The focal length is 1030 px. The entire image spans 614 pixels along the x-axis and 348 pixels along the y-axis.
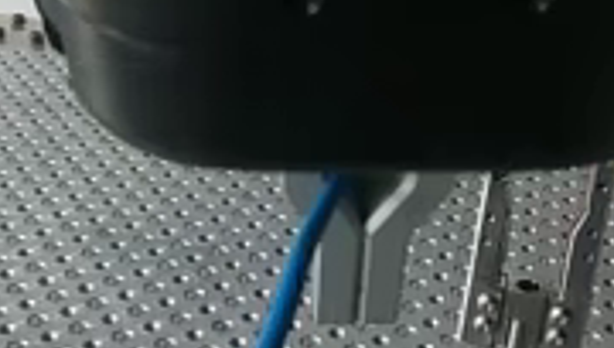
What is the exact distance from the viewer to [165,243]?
20.38 inches

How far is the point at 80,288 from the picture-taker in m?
0.48

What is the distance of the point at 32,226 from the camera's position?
52.4cm

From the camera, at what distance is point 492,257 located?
0.888ft

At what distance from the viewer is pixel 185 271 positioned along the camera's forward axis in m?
0.50

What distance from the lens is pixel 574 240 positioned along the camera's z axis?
0.862 feet

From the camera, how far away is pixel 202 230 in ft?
1.74

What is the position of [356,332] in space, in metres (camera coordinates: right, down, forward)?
(0.022, 0.071, 0.460)

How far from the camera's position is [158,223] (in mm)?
537

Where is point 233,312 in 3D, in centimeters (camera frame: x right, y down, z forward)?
(-3.3, 6.3, 46.9)

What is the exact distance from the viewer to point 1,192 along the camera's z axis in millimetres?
553

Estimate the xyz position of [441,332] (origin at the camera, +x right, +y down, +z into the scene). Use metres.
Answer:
(0.061, 0.071, 0.463)
